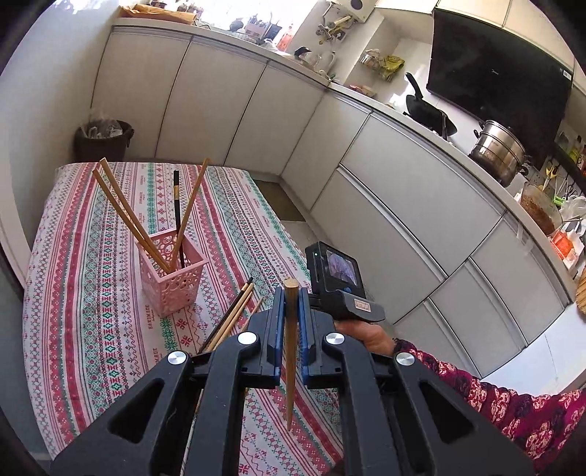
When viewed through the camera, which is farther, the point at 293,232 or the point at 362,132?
the point at 293,232

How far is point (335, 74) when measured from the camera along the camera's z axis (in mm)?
1363

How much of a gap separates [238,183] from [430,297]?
2.584 ft

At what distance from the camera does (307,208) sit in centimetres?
127.8

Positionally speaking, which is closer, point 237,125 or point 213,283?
point 213,283

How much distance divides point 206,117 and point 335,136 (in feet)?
2.190

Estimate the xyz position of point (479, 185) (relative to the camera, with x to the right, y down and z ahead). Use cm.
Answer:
(63.7, -18.6, 56.0)

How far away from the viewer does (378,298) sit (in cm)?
91.4

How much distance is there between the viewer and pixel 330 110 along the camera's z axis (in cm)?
109.9

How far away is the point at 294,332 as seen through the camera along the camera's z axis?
0.385 feet

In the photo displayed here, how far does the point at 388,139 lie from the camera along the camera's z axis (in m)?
0.844

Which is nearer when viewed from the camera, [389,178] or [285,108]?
[389,178]

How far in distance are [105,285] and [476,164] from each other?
101.2 cm

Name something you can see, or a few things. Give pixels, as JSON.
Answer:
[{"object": "pink basket", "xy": [172, 271]}, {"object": "wooden chopstick", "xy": [291, 352]}, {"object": "patterned tablecloth", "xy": [92, 311]}]

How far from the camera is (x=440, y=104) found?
1.024 metres

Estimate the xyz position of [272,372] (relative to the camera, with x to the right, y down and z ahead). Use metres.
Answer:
(-0.006, 0.042, 0.062)

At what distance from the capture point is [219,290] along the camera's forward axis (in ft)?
1.217

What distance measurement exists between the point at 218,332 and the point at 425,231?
2.525ft
